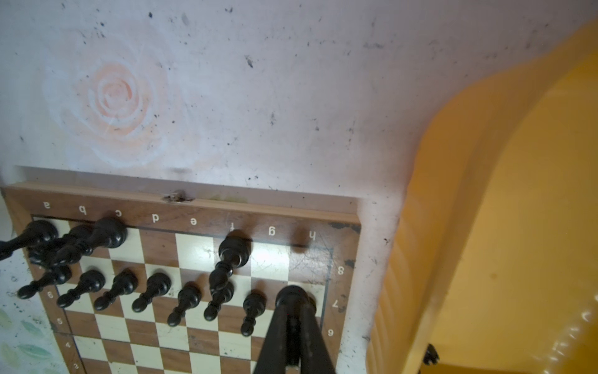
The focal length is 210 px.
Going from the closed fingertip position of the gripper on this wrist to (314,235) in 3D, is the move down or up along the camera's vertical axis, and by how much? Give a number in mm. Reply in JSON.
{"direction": "up", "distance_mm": 28}

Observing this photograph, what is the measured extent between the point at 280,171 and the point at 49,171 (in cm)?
16.7

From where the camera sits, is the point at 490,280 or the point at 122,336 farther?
the point at 122,336

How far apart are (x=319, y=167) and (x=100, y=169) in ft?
0.494

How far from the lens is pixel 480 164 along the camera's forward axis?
6.3cm

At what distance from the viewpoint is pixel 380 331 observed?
0.134 m

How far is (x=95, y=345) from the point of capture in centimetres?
17.9

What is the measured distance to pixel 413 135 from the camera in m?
0.121

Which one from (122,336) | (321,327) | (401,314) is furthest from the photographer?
(122,336)

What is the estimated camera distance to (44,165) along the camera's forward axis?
0.148 m

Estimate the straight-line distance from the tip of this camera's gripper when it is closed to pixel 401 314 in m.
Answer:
0.055

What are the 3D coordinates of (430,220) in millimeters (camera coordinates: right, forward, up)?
(58, 88, -9)

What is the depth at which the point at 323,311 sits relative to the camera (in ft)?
0.481

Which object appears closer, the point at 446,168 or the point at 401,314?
the point at 446,168

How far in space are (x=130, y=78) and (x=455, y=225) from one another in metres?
0.177

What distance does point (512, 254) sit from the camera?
0.134 m

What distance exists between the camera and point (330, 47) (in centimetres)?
11.2

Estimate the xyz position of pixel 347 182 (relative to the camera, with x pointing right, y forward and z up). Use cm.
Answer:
(3.4, 13.3, 0.9)

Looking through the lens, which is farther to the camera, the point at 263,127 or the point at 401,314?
the point at 263,127

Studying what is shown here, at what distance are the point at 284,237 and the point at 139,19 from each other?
14.1cm

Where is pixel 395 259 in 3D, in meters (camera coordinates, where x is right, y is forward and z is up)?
(0.061, 0.125, -0.035)

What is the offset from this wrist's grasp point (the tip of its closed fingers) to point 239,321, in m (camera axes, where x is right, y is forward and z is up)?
(-0.039, 0.062, -0.036)

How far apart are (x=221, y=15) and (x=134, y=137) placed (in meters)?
0.088

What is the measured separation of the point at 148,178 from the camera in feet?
0.473

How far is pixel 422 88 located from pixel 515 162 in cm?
6.6

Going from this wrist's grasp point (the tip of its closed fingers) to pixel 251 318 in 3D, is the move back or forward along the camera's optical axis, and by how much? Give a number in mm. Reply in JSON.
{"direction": "forward", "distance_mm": 41}

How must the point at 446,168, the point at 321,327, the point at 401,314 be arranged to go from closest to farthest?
the point at 446,168 → the point at 401,314 → the point at 321,327
